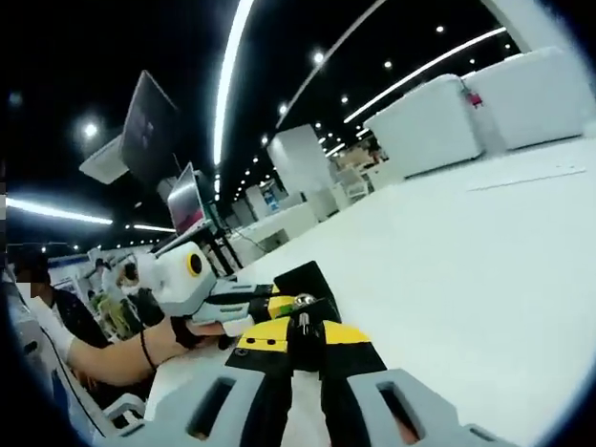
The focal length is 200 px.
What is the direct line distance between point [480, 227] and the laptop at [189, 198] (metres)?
0.845 m
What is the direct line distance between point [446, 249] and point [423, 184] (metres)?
0.403 m
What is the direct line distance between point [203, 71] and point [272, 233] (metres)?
2.254 m
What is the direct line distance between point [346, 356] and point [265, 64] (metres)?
3.397 m
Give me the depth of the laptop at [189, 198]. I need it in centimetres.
70.9 cm
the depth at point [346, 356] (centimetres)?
6.6 cm
